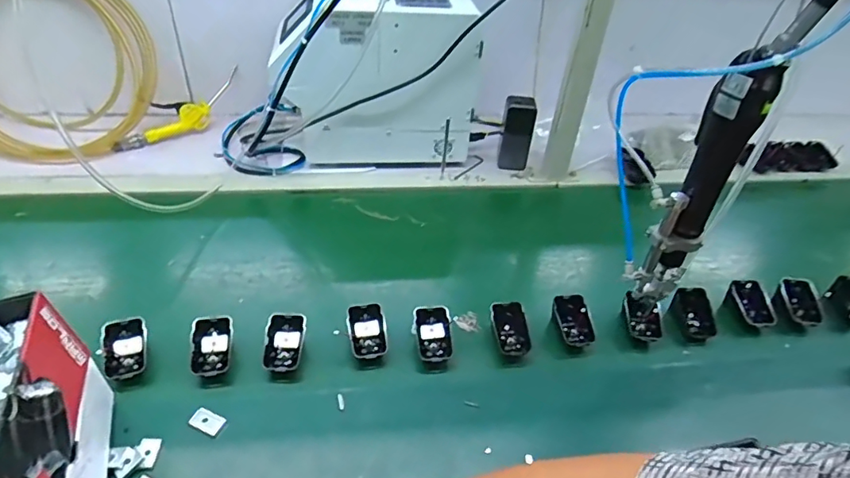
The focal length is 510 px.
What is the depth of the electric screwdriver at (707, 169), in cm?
49.5
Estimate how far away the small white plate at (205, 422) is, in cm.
55.2
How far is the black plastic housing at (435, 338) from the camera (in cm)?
64.8
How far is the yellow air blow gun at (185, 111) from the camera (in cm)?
99.8
